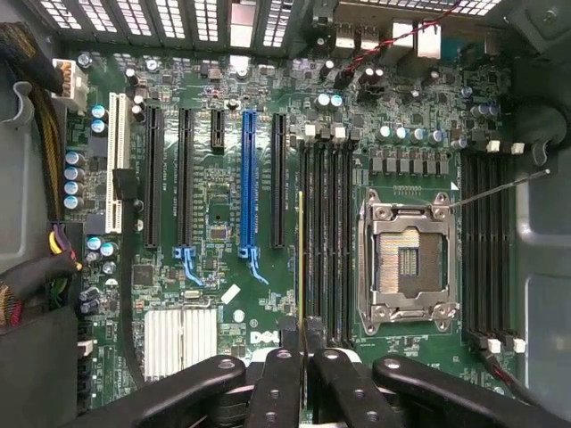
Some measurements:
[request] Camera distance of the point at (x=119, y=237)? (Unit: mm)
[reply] 222 millimeters.
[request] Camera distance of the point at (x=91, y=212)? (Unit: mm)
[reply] 221 millimeters.
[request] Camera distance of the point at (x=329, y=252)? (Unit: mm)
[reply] 243 millimeters.
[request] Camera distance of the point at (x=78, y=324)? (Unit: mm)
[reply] 218 millimeters.
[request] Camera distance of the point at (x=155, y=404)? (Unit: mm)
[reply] 80 millimeters.
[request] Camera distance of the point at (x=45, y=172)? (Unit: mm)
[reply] 208 millimeters.
